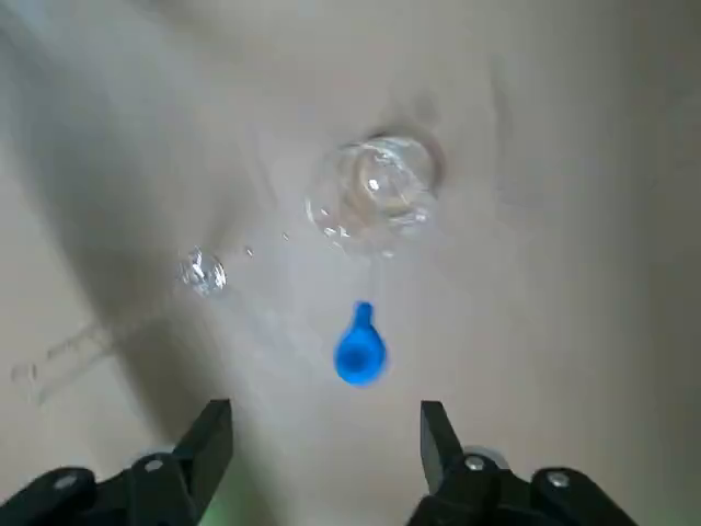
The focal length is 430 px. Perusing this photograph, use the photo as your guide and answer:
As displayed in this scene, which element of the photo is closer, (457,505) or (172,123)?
(457,505)

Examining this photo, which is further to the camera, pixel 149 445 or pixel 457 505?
pixel 149 445

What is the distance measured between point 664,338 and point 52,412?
88.5 centimetres

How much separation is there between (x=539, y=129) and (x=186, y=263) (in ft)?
1.366

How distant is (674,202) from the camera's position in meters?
0.361

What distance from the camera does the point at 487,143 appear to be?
15.12 inches

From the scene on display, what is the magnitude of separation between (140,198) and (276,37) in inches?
9.93

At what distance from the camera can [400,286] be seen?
18.03 inches

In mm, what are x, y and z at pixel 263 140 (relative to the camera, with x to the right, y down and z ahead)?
(-92, -129, 440)

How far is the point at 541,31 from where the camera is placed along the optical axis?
343 mm

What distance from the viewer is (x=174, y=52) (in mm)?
432

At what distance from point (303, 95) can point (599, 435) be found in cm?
47.5

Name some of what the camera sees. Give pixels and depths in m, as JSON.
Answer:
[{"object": "bulb", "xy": [360, 351], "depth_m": 0.244}]

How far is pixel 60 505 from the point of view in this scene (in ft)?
0.296

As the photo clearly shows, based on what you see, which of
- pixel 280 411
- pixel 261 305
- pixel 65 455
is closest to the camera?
pixel 261 305

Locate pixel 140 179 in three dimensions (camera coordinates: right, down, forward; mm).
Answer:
(-249, -101, 498)

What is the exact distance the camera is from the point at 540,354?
1.453ft

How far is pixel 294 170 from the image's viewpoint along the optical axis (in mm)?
443
